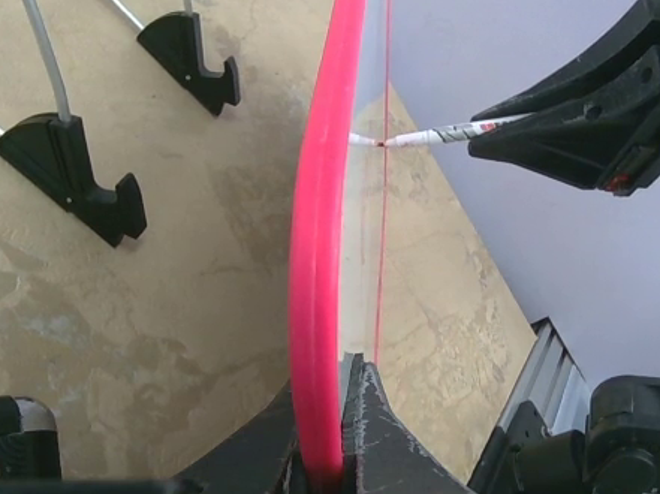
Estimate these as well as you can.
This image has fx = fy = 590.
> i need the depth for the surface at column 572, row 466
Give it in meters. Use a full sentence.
In this image, the depth of the surface at column 572, row 466 is roughly 0.440 m.
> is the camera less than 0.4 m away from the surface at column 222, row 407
Yep
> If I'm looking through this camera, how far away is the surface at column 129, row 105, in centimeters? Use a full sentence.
From the lens, the surface at column 129, row 105 is about 36.7 cm away.
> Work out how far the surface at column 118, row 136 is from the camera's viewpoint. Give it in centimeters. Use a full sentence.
The surface at column 118, row 136 has a depth from the camera of 34.8 cm.
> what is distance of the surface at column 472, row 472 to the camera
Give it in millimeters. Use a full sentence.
Along the camera's viewing axis, the surface at column 472, row 472 is 460 mm out.
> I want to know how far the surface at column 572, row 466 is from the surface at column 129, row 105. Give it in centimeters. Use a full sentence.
Between the surface at column 572, row 466 and the surface at column 129, row 105, the distance is 41.3 cm.
